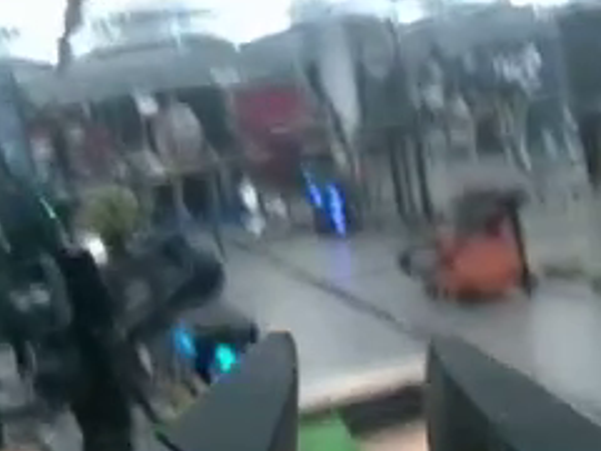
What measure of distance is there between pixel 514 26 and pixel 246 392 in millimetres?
5219

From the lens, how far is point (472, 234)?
470.6 centimetres

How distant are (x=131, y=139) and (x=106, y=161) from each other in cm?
19.8

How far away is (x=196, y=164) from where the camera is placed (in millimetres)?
4917

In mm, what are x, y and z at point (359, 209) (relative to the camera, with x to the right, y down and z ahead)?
(376, -100, 5221)

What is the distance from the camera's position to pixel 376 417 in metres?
0.87

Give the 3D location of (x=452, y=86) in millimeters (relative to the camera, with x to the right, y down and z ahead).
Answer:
(939, -858, 5082)

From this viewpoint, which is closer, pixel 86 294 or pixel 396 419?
pixel 86 294

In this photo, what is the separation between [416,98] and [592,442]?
514.8 centimetres

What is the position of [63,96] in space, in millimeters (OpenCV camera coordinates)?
(-1342, -728, 4605)

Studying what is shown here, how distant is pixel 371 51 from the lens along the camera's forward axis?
5015 mm

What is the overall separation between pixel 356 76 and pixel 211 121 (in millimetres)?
944

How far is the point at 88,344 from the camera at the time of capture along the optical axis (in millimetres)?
740

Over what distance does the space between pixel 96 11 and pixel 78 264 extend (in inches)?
165.47

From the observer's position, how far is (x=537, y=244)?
5022 millimetres

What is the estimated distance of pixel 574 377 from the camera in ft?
11.17

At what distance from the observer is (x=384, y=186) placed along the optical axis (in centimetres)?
520.6

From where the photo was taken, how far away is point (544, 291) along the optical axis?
4.69m

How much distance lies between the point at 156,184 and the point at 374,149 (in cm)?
138.2
